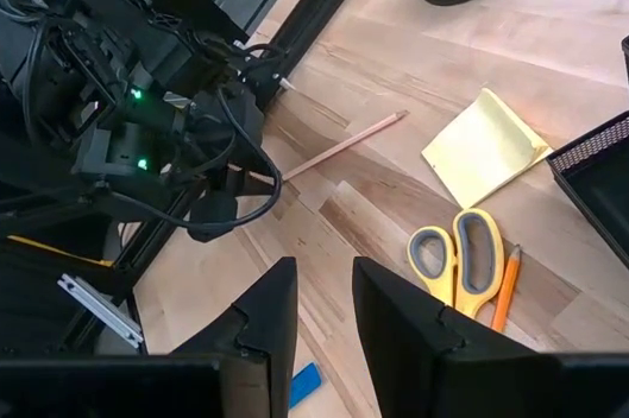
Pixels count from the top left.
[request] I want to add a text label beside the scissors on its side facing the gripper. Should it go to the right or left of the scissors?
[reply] left
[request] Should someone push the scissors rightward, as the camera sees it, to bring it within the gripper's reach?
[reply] no
